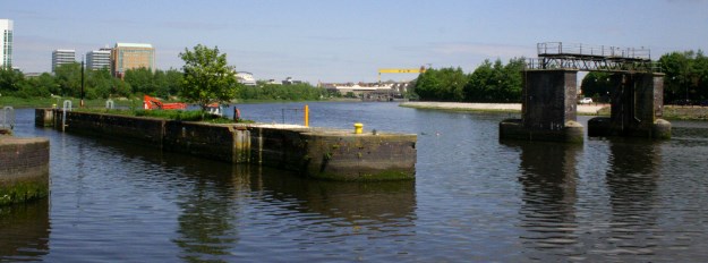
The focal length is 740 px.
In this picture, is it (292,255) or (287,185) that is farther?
(287,185)

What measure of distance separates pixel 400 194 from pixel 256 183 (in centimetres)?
801

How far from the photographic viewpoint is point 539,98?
216ft

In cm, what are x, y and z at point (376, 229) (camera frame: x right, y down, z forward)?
(77, 333, 2503)

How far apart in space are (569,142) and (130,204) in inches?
1726

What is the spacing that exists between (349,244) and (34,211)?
12359mm

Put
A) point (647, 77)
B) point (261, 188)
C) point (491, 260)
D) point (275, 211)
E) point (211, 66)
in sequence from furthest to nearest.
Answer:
point (647, 77)
point (211, 66)
point (261, 188)
point (275, 211)
point (491, 260)

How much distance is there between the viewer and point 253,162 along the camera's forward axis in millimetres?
45250

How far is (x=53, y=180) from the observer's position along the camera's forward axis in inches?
1446

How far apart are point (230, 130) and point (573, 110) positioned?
32.8 metres

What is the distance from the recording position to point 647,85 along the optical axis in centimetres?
7325

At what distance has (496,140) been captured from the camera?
233ft

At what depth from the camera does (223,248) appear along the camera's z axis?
2186 centimetres

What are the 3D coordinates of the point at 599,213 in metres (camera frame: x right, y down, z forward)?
(9.56, 3.20, 28.67)

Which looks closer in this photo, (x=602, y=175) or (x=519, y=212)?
(x=519, y=212)

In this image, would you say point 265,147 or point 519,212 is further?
point 265,147

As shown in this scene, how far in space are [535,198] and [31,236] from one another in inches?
801

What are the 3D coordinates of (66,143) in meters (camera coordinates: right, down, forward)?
(-25.19, 1.04, 64.50)

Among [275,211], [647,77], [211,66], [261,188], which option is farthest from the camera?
[647,77]

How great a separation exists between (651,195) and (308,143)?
53.2 ft

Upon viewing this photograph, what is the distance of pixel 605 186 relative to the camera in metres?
36.9

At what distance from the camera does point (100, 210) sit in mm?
28203

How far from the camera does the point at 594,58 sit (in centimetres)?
6981
